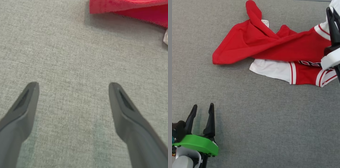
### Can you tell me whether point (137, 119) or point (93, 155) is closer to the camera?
The closer one is point (137, 119).

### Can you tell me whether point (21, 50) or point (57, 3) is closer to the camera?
The closer one is point (21, 50).

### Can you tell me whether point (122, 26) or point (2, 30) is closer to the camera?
The closer one is point (2, 30).

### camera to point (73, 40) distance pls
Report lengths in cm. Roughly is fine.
Point (73, 40) sits about 18 cm away.

